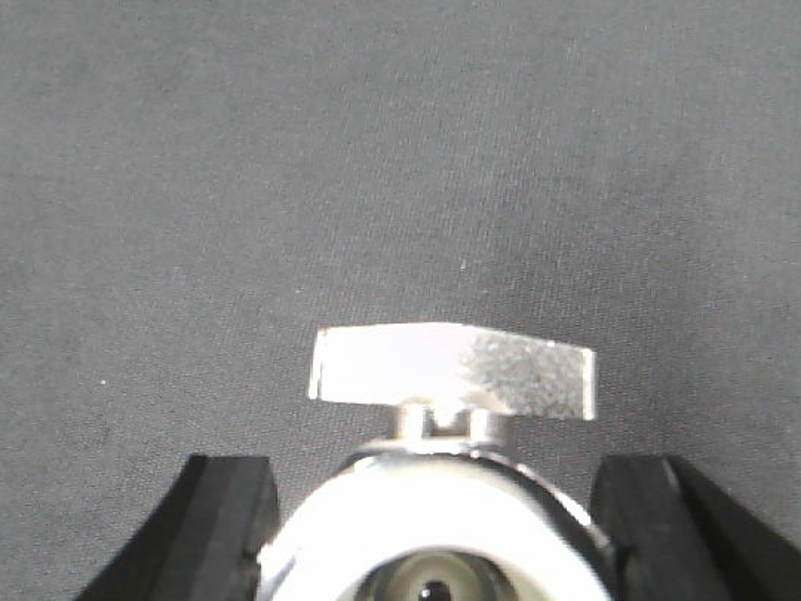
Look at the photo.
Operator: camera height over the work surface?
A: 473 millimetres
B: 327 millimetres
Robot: B
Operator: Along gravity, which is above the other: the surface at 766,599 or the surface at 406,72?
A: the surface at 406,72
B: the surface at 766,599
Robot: B
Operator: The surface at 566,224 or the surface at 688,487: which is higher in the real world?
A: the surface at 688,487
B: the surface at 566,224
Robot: A
